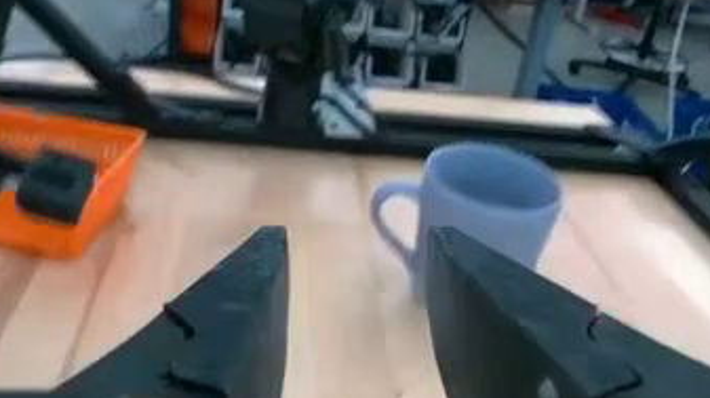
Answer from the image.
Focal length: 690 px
depth of the point at 291,81 (inches): 24.9
depth of the point at 258,316 (inches): 2.9
depth of the point at 432,1 (inches): 84.5
depth of the point at 123,11 (inches): 101.8
depth of the point at 43,81 (inches): 27.0
depth of the point at 593,354 (inches): 2.7
distance from camera to the point at 479,262 (inches): 3.7
